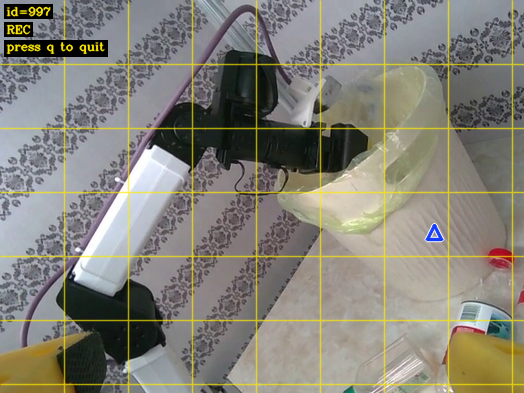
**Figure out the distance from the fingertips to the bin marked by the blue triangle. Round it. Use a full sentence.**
Measured at the fingertips, my distance to the bin marked by the blue triangle is 17 inches.

